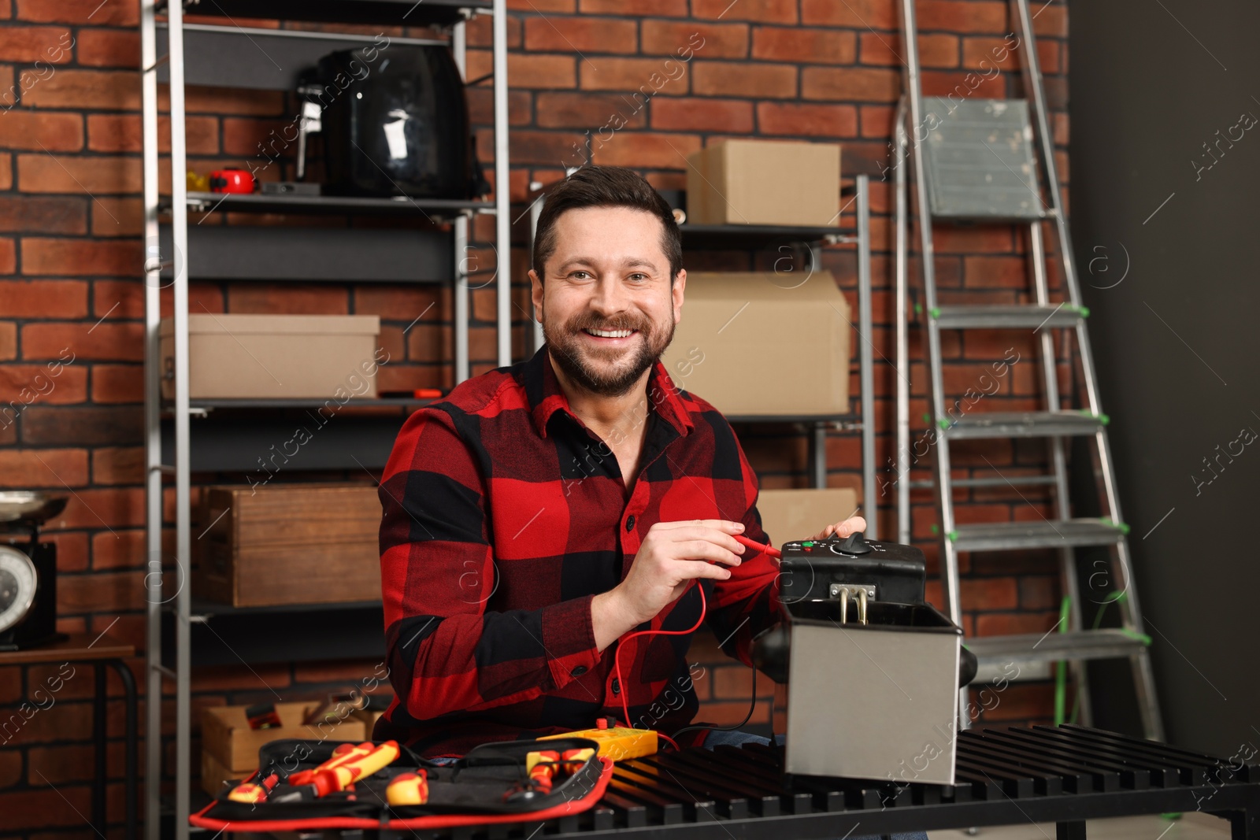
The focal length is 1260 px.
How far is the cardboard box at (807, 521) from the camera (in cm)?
283.2
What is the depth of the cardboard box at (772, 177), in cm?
288.1
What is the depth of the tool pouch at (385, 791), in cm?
103.2
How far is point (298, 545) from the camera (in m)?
2.52
